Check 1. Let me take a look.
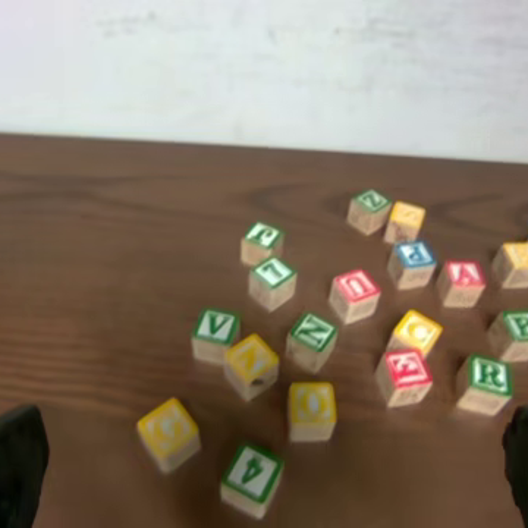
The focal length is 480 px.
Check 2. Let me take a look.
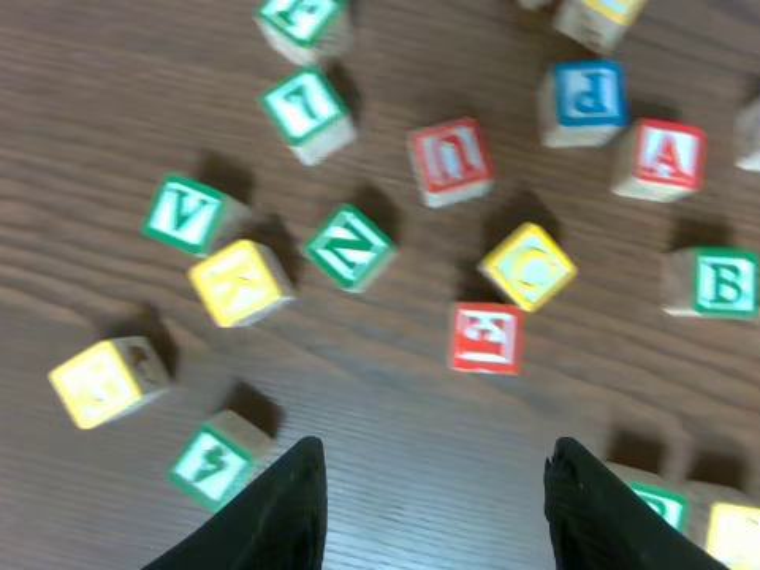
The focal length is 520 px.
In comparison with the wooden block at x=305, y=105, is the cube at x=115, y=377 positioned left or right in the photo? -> left
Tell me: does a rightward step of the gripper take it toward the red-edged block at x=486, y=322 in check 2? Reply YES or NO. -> YES
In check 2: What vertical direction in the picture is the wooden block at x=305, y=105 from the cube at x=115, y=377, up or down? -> up
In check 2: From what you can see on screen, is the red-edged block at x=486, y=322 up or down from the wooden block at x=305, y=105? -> down
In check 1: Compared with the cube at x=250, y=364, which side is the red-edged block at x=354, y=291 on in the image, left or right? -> right
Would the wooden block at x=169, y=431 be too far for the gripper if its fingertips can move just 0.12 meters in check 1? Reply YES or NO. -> YES
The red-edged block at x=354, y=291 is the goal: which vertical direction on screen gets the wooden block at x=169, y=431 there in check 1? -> up
